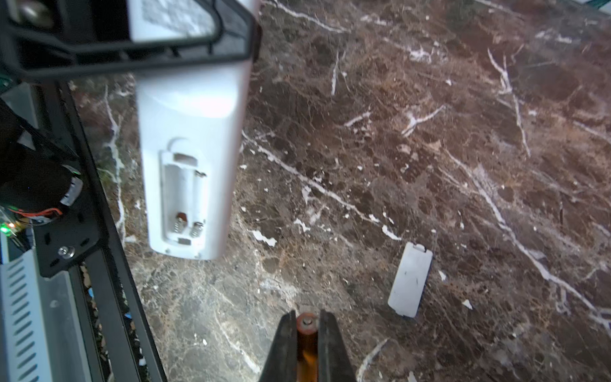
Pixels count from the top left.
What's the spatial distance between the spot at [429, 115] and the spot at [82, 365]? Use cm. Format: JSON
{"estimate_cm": 45.8}
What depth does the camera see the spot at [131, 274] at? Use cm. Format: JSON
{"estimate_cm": 24.9}
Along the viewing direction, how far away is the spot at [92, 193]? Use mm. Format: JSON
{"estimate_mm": 294}
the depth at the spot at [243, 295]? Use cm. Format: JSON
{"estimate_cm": 22.6}
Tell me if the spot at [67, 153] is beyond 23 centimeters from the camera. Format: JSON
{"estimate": true}
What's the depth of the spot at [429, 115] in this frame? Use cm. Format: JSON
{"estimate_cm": 29.4}
